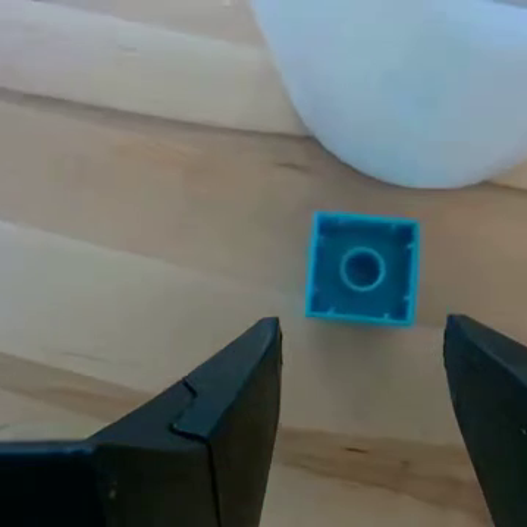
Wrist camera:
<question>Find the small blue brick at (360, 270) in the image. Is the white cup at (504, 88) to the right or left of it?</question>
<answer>right</answer>
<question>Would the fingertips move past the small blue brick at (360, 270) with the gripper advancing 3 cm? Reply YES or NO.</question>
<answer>NO</answer>
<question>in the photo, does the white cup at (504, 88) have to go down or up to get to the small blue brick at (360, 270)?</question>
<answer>down</answer>
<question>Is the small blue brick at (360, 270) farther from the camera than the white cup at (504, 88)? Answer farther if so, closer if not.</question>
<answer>farther</answer>
